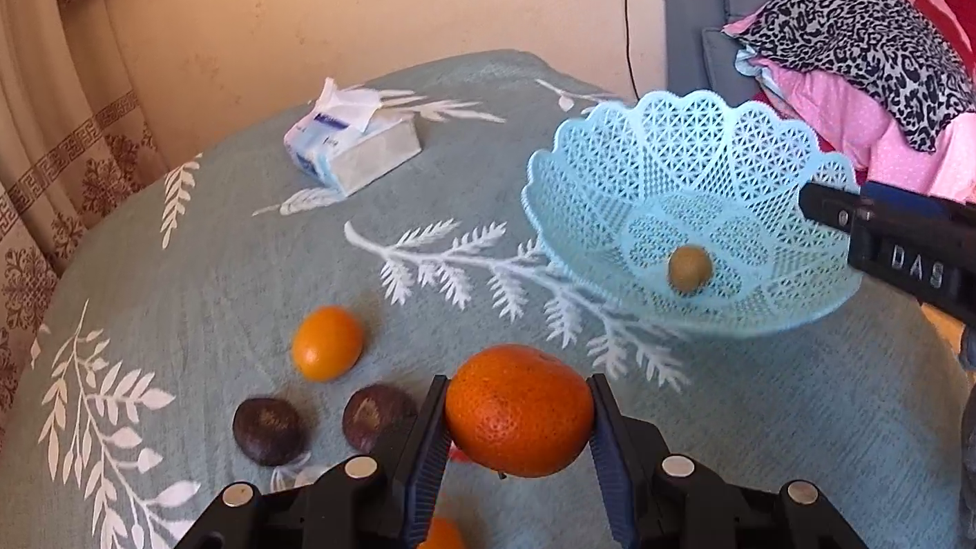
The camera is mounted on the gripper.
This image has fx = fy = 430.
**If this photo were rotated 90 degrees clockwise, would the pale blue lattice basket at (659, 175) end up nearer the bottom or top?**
bottom

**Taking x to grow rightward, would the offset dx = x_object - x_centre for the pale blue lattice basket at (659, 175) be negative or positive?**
positive

